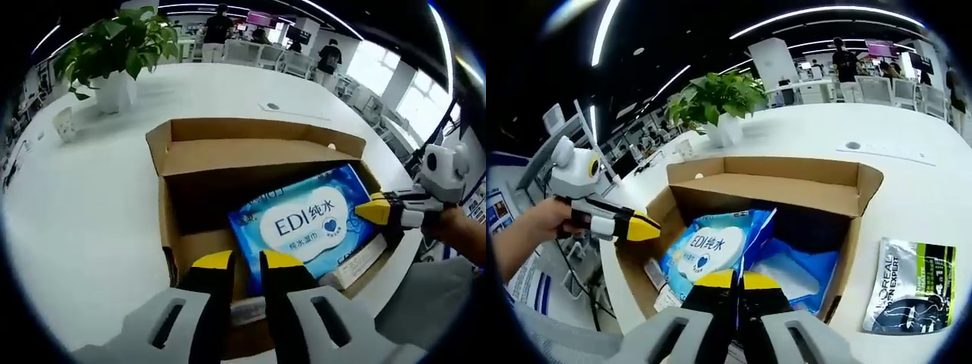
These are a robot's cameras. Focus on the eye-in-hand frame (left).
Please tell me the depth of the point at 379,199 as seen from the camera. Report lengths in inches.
6.1 in
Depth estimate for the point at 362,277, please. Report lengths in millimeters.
122 mm
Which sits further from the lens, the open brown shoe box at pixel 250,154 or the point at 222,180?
The open brown shoe box at pixel 250,154
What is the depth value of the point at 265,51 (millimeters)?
1886 mm
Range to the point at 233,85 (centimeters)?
51.2 cm
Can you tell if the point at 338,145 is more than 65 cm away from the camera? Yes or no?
No
